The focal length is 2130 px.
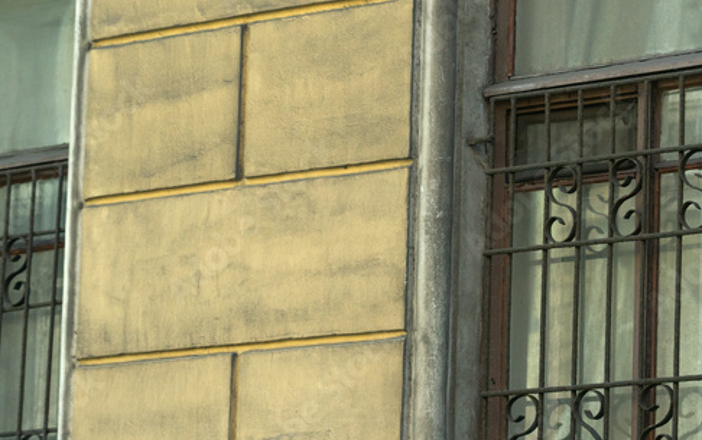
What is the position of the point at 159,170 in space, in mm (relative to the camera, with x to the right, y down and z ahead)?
(-705, -181, 7855)

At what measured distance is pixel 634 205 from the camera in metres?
7.10

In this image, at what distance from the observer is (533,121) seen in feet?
24.3

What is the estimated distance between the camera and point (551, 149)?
7.30 m

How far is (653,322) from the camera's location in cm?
702

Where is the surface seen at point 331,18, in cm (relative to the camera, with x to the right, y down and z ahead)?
(-7, -72, 758)

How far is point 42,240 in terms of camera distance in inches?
329

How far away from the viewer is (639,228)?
708cm

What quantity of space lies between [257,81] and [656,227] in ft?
5.19

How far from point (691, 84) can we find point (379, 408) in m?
1.51

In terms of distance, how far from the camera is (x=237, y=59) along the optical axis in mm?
7758

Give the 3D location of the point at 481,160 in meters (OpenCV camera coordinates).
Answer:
(0.45, -0.21, 7.38)

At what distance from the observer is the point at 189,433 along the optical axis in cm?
756

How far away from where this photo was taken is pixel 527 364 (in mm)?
7268

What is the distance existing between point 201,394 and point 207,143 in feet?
3.02

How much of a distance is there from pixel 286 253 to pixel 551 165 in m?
0.99

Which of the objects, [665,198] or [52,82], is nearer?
[665,198]

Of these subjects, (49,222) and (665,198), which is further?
(49,222)

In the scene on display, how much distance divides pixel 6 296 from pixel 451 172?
6.82ft

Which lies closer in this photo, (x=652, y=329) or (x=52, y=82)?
(x=652, y=329)

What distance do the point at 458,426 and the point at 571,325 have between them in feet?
1.68
